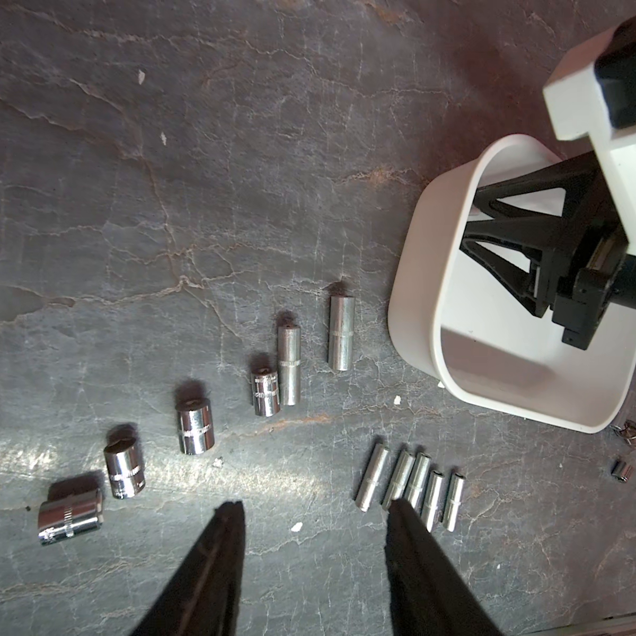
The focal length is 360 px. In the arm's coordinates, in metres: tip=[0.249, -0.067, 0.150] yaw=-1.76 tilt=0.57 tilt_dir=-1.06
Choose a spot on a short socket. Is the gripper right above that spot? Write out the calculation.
Short socket: pixel (196, 409)
Going straight down, the gripper lands at: (213, 378)
Gap right in the picture ≈ -0.013 m
Gap up in the picture ≈ -0.012 m
Picture right, in the arm's axes = (cos(yaw), sin(yaw)) = (cos(-1.76), sin(-1.76)) = (-0.188, -0.982)
Picture up, in the arm's axes = (-sin(yaw), cos(yaw)) = (0.982, -0.188)
Move = gap right × picture right + gap up × picture up = -0.013 × (-0.188, -0.982) + (-0.012) × (0.982, -0.188) = (-0.009, 0.015) m
Target = tip + move = (0.249, -0.067) + (-0.009, 0.015) = (0.240, -0.052) m
Distance to move = √((-0.009)² + 0.015²) = 0.017 m
Lined up (within 0.02 m)? 0.017 < 0.02, so yes
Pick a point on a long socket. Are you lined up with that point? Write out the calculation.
Long socket: pixel (379, 456)
Going straight down, the gripper lands at: (213, 378)
Gap right in the picture ≈ 0.122 m
Gap up in the picture ≈ -0.071 m
Picture right, in the arm's axes = (cos(yaw), sin(yaw)) = (cos(-1.76), sin(-1.76)) = (-0.188, -0.982)
Picture up, in the arm's axes = (-sin(yaw), cos(yaw)) = (0.982, -0.188)
Move = gap right × picture right + gap up × picture up = 0.122 × (-0.188, -0.982) + (-0.071) × (0.982, -0.188) = (-0.093, -0.106) m
Target = tip + move = (0.249, -0.067) + (-0.093, -0.106) = (0.156, -0.173) m
Distance to move = √((-0.093)² + (-0.106)²) = 0.141 m
Lined up (within 0.02 m)? 0.141 ≥ 0.02, so no
